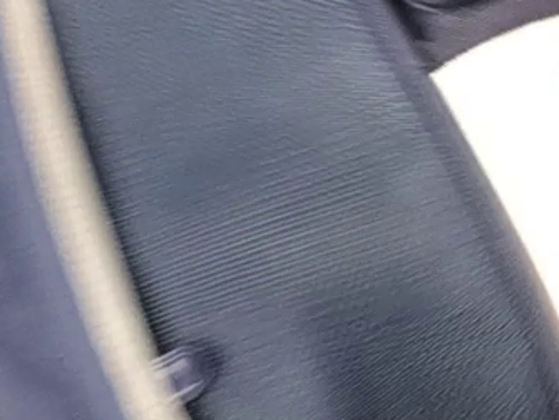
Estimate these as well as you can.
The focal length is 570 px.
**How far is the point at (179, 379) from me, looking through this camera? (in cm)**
14.7

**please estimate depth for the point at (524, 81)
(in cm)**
14.3

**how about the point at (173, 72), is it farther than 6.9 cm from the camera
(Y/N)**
Y

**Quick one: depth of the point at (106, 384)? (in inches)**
5.9

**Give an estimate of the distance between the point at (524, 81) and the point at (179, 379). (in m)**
0.122

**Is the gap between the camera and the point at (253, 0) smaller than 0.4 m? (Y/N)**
Y

